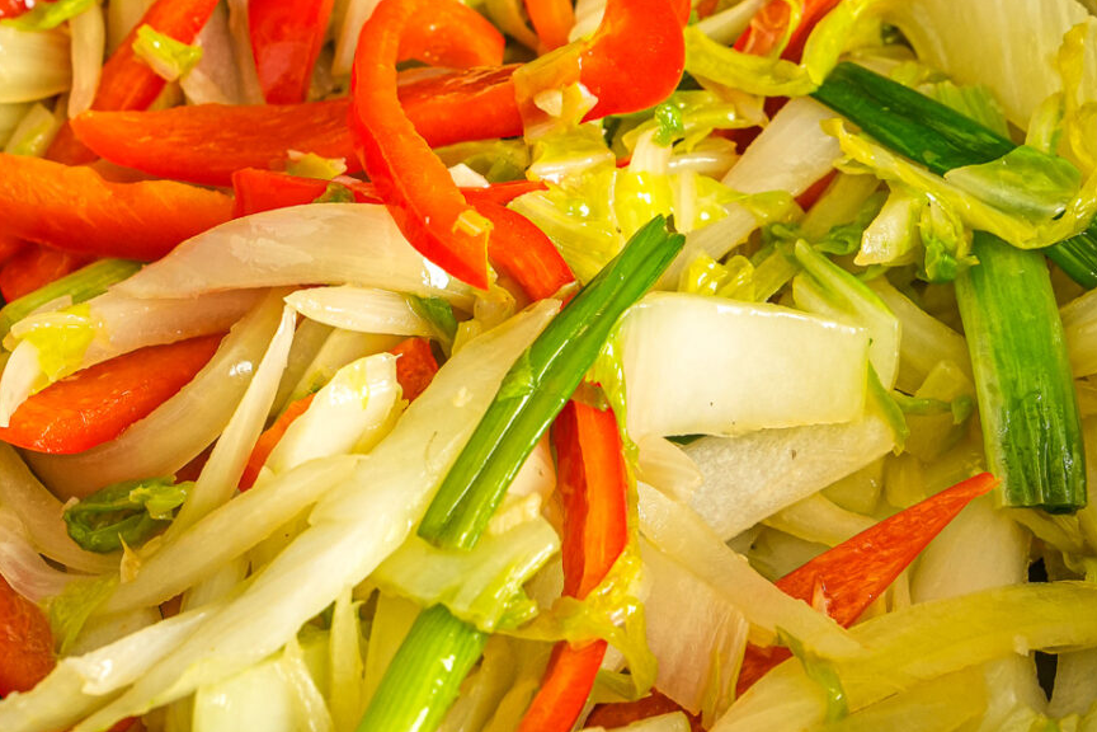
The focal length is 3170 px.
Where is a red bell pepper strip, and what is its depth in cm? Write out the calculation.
Pixel: (428, 101)
Opposite edges: (97, 154), (682, 32)
Apparent span = sqrt((682 - 97)^2 + (154 - 32)^2) = 598 px
Real span ≈ 8.2 cm
Distance = focal length * real span / apparent span = 3170 * 8.2 / 598 = 43.5 cm
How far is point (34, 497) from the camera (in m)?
0.42
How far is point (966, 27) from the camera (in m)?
0.45
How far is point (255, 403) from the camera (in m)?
0.41
